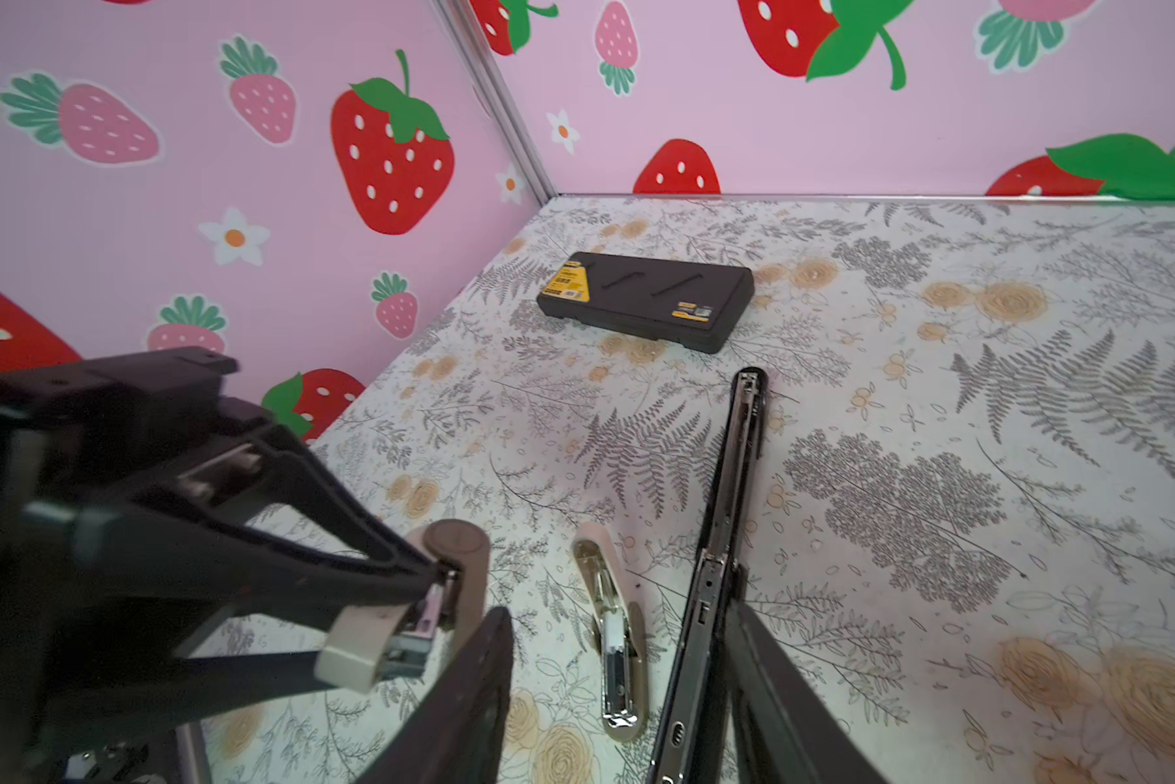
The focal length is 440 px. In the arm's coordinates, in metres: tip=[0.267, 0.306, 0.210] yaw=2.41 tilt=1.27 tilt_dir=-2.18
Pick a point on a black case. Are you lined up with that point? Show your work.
Black case: at (650, 298)
Going straight down, the gripper lands at: (755, 756)
Offset right in the picture ≈ -0.024 m
Offset up in the picture ≈ 0.345 m
Picture right, in the arm's axes = (cos(yaw), sin(yaw)) = (cos(2.41), sin(2.41)) = (-0.744, 0.668)
Picture up, in the arm's axes = (-sin(yaw), cos(yaw)) = (-0.668, -0.744)
Move = offset right · picture right + offset up · picture up = -0.024 · (-0.744, 0.668) + 0.345 · (-0.668, -0.744) = (-0.213, -0.273) m
Goal = tip + move = (0.267, 0.306) + (-0.213, -0.273) = (0.054, 0.033) m
Length of the move = √((-0.213)² + (-0.273)²) = 0.346 m
Lined up (within 0.02 m)? 0.346 ≥ 0.02, so no
